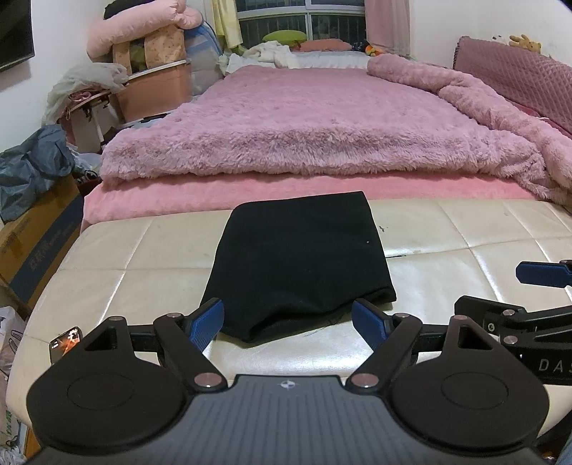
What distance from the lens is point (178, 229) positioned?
1.555 feet

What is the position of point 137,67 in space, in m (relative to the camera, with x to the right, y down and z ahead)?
(-1.061, -1.209, 1.354)

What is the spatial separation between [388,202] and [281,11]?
2825 millimetres

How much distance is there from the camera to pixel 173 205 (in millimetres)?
530

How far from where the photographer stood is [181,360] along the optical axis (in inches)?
2.68

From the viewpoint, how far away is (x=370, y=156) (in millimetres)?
523

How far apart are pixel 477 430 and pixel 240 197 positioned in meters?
0.529

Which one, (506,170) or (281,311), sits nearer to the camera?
(281,311)

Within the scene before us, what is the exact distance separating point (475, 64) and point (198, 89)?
2388 millimetres

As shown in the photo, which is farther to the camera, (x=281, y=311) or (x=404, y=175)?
(x=404, y=175)

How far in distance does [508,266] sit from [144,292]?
1.954 ft

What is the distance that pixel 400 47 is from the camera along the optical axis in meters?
1.712

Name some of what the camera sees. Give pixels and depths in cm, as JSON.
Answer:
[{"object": "black pants", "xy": [300, 260], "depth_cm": 34.9}, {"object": "fluffy pink blanket", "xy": [315, 129], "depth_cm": 52.0}, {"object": "cream leather bench", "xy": [464, 258], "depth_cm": 36.4}]

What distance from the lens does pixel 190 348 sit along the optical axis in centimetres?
7.4

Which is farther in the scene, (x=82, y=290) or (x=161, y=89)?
(x=161, y=89)

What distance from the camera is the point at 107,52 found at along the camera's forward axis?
121.5cm

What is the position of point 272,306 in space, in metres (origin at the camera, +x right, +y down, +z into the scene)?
(-0.018, 0.074, 0.295)

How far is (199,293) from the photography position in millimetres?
359
